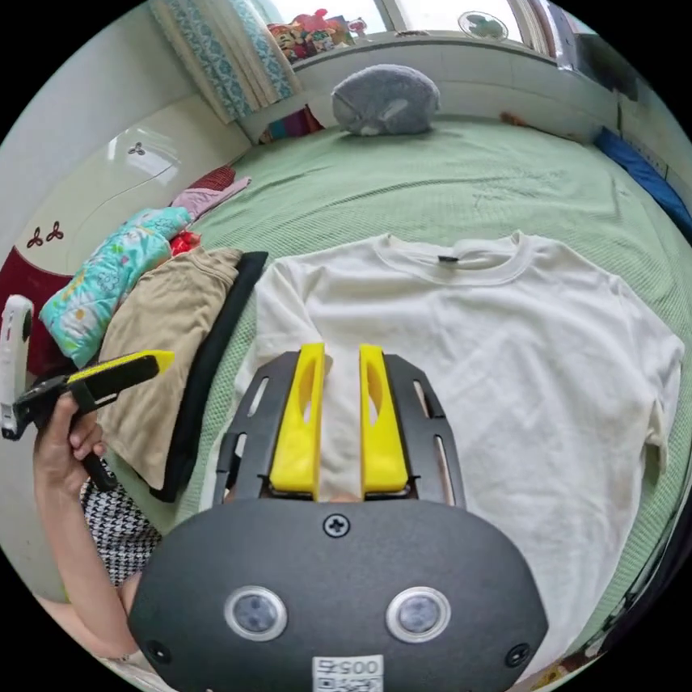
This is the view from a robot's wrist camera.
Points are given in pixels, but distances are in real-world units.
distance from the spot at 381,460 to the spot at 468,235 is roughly 29.1 cm
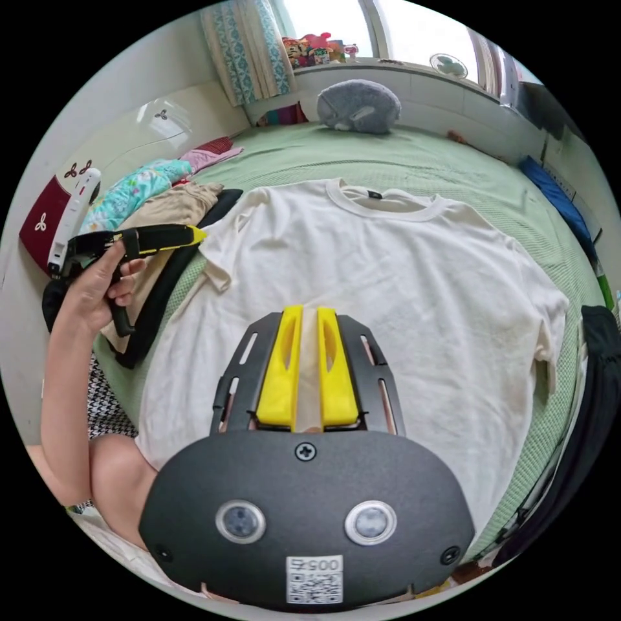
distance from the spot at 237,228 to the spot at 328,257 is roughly 14.9 cm
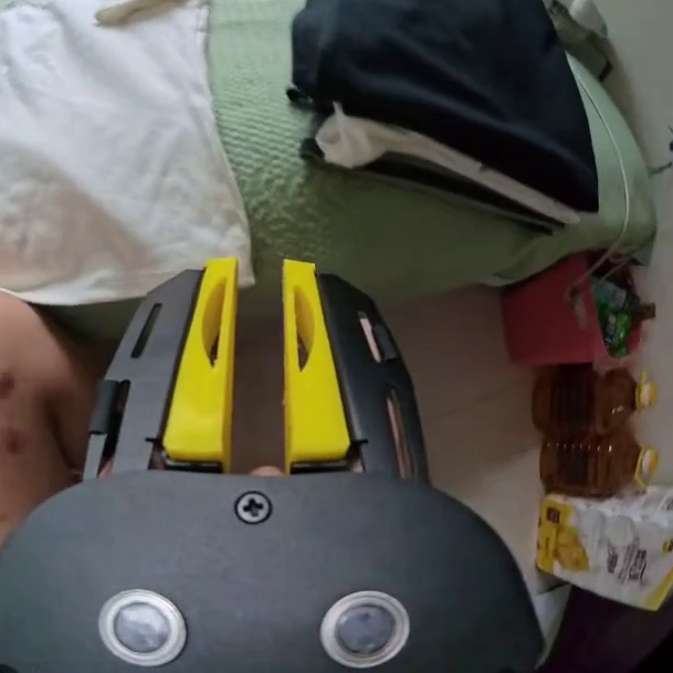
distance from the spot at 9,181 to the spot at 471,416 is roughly 91.3 cm
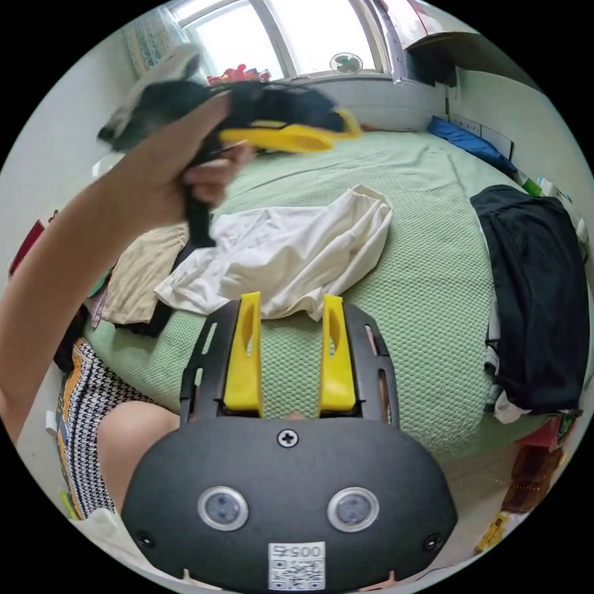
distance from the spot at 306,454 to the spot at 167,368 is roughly 35.1 cm
